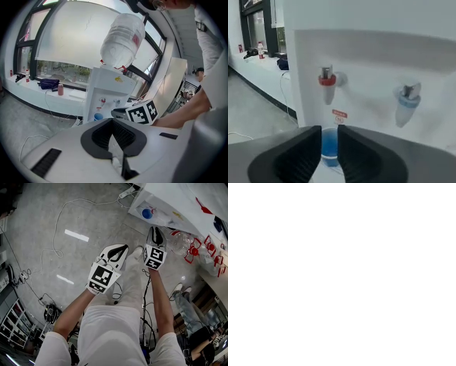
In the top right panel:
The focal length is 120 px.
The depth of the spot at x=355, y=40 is 0.158 m.
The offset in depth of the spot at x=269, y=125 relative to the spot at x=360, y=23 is 0.779 m.
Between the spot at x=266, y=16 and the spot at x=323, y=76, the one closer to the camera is the spot at x=323, y=76.
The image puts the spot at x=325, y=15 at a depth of 0.124 m.
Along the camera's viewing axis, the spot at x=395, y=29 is 0.105 m out.
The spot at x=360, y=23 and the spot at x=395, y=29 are 0.038 m apart.
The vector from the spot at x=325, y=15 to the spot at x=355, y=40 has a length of 0.056 m.
